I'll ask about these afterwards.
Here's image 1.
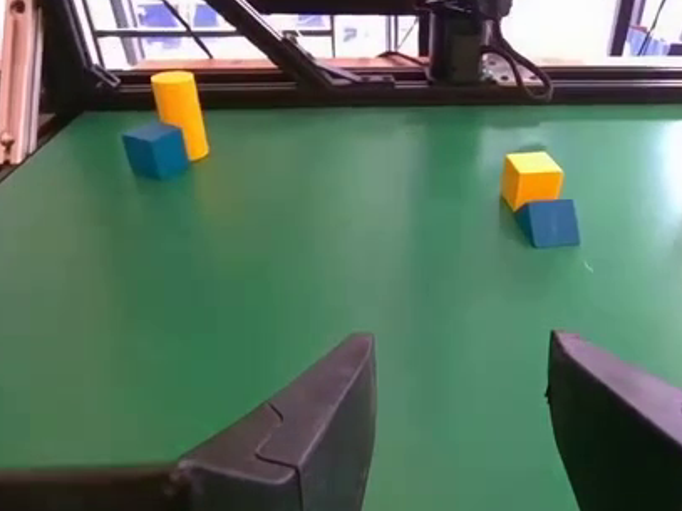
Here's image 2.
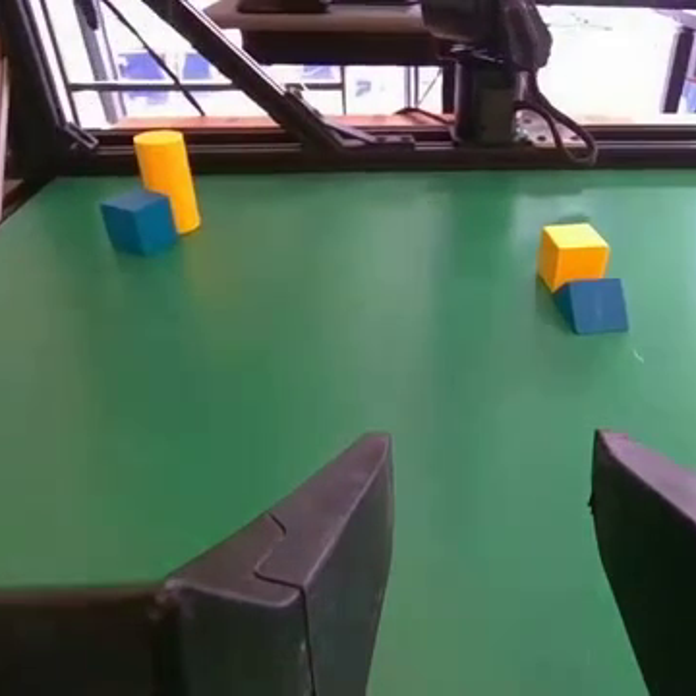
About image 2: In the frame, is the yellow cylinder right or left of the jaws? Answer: left
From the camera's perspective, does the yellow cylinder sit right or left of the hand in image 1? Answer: left
